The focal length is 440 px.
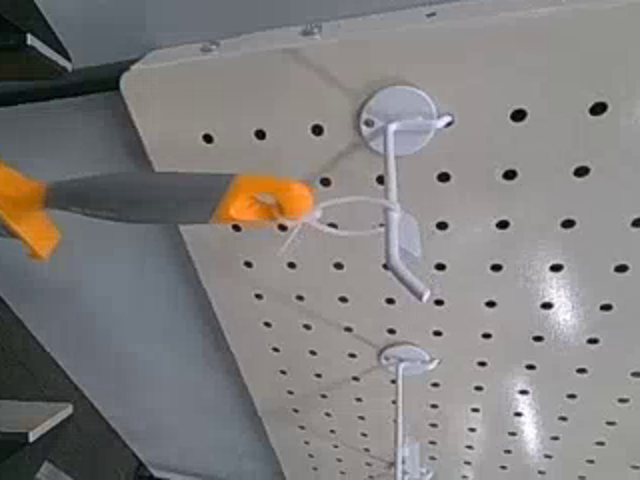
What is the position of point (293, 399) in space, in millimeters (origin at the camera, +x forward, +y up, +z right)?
(368, -136, -24)

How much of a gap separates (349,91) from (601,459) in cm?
34.3

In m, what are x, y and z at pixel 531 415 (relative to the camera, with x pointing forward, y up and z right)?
(0.324, -0.127, 0.152)

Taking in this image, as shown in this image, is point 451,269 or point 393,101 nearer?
point 393,101

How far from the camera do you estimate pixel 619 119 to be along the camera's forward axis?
184 millimetres

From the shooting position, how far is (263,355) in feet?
1.097

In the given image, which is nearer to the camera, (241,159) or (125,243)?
(241,159)

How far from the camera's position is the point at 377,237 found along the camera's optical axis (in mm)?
242

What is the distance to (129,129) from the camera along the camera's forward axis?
0.837ft

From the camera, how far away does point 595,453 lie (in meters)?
0.341

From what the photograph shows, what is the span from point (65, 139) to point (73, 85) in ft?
0.214

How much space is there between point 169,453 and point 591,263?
1.885 ft

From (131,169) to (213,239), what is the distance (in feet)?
0.245

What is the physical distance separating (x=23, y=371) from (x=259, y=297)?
0.328 m

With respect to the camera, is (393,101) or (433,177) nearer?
(393,101)

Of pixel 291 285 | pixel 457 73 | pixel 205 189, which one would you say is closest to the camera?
pixel 205 189

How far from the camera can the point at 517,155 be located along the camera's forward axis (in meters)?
0.200

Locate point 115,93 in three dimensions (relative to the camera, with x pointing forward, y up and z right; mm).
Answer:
(240, 85, -118)

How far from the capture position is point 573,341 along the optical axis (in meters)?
0.269

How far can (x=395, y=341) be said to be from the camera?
0.970 ft

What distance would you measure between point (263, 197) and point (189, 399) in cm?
39.1

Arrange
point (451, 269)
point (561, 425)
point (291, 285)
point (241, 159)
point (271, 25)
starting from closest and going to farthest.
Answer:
point (271, 25)
point (241, 159)
point (451, 269)
point (291, 285)
point (561, 425)

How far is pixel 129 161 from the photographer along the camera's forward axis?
272mm
